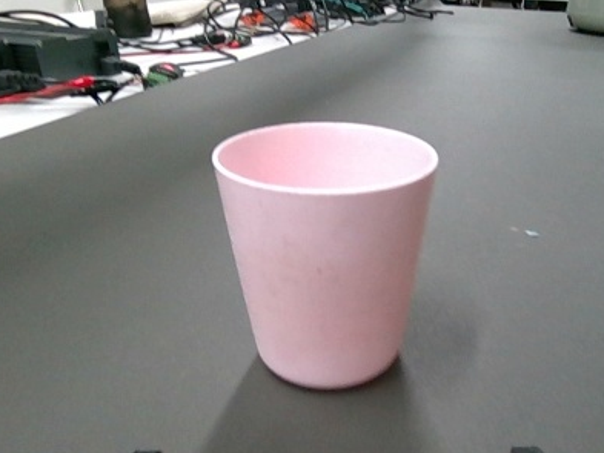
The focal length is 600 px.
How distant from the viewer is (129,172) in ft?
1.452

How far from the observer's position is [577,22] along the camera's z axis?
47.78 inches

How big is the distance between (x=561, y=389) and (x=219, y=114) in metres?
0.456

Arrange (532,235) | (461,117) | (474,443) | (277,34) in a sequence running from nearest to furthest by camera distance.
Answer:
1. (474,443)
2. (532,235)
3. (461,117)
4. (277,34)

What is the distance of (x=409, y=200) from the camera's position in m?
0.186

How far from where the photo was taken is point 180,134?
53.3 centimetres

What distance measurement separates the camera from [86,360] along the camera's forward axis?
0.241 metres

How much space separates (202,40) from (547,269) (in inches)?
34.53

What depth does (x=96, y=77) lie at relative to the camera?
0.738 meters

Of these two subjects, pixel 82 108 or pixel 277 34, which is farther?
pixel 277 34

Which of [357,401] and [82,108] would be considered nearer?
[357,401]

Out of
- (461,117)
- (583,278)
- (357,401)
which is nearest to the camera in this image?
(357,401)

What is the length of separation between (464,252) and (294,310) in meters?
0.144

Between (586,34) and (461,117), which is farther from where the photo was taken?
(586,34)

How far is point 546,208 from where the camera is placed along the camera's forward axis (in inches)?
14.35

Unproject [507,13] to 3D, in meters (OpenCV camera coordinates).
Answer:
(0.558, -0.579, 1.589)

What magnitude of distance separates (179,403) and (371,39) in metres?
0.980

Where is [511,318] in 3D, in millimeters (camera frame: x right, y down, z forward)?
(92, 41, 252)

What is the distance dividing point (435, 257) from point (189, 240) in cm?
13.4

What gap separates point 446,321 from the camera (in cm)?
25.4

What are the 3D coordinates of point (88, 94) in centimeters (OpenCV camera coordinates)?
(-22.2, -13.8, 66.9)

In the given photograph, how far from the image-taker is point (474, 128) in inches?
21.23

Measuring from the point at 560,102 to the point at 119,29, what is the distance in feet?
2.667
